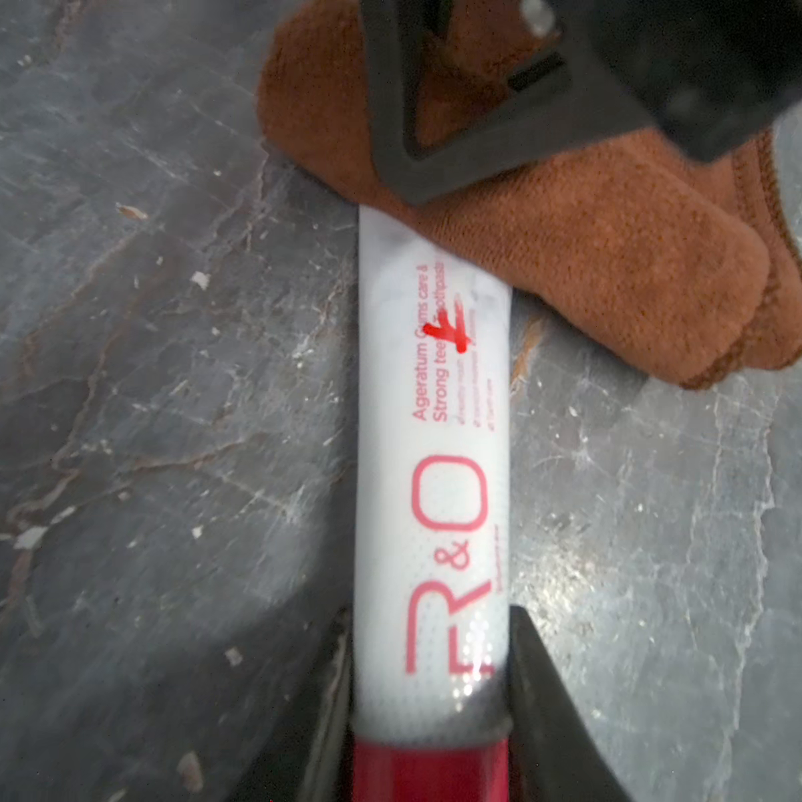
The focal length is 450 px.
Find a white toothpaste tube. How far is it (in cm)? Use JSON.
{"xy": [430, 452], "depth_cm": 9.1}
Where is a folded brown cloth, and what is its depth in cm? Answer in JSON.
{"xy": [581, 228], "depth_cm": 11.0}
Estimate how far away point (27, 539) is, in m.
0.091
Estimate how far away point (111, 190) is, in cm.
11.6
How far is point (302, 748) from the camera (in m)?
0.063
